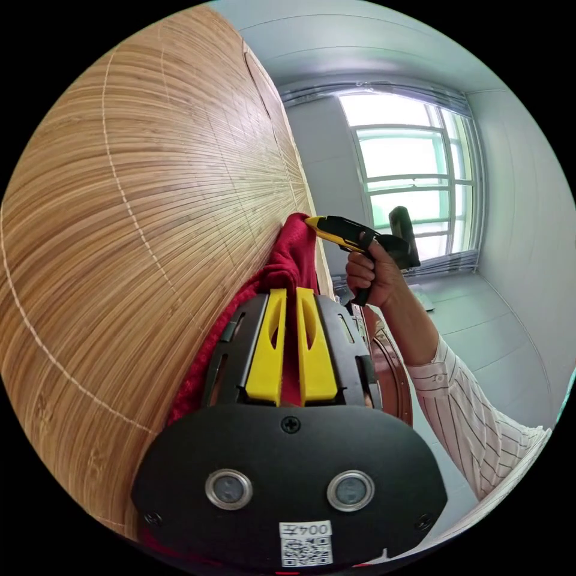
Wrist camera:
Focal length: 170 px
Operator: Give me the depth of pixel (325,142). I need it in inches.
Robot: 64.2 in.
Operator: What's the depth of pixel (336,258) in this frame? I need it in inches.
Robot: 102.3 in.
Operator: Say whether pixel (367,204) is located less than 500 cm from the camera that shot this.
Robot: Yes.
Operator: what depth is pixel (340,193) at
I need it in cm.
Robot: 199.8 cm.
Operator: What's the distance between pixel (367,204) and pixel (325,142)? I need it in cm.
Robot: 102.5 cm.
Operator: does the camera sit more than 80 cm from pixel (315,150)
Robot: Yes.
